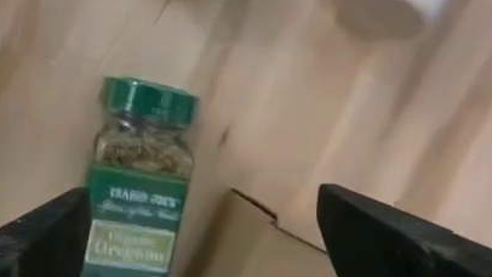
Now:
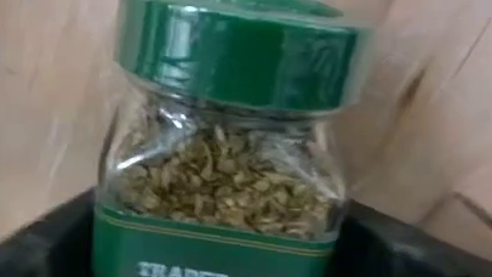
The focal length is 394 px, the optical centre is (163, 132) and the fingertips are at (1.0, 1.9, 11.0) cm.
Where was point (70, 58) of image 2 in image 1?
[60, 111]
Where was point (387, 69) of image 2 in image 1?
[212, 127]
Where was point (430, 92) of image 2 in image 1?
[231, 140]
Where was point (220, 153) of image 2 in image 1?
[144, 142]
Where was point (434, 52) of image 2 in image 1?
[232, 123]
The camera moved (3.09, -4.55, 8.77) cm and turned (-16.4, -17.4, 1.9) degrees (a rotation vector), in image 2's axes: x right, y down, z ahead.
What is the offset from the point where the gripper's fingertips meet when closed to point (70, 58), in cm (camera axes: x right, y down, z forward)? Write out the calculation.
In image 1: (60, 111)
Lens distortion: small
Without the rotation = (60, 111) rotated by (16.4, 17.4, -1.9) degrees = (178, -4)
Parallax in x = 178 - 70 = 108 px
Pixels from centre = 178 - 163 = 15 px
Depth = (focal length * move right - pixels from centre * move ahead) / parallax = (394 * 3.09 - 15 * 8.77) / 108 = (1217.46 - 131.55) / 108 = 1085.91 / 108 = 10.1 cm
Right of the camera = (x - centre x) * depth / focal length = (70 - 163) * 10.1 / 394 = -2.4 cm
Down from the camera = (y - centre y) * depth / focal length = (58 - 132) * 10.1 / 394 = -1.9 cm
From the fingertips = (right, down, depth) - fingertips = (-2.4, -1.9, 10.1) - (1.0, 1.9, 11.0) = (-3.4, -3.8, -0.9) cm
Would the fingertips close on that exact spot? no
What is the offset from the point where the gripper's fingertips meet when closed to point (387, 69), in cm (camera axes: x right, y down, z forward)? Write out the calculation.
In image 1: (212, 127)
Lens distortion: small
Without the rotation = (212, 127) rotated by (16.4, 17.4, -1.9) degrees = (347, -1)
Parallax in y = -1 - 69 = -70 px
Pixels from centre = -1 - 132 = -133 px
Depth = (focal length * move down - pixels from centre * move ahead) / parallax = (394 * (-4.55) - (-133) * 8.77) / (-70) = (-1792.7 - (-1166.41)) / (-70) = -626.29 / (-70) = 8.9 cm
Right of the camera = (x - centre x) * depth / focal length = (387 - 163) * 8.9 / 394 = 5.1 cm
Down from the camera = (y - centre y) * depth / focal length = (69 - 132) * 8.9 / 394 = -1.4 cm
From the fingertips = (right, down, depth) - fingertips = (5.1, -1.4, 8.9) - (1.0, 1.9, 11.0) = (4.1, -3.3, -2.1) cm
Would the fingertips close on that exact spot? no
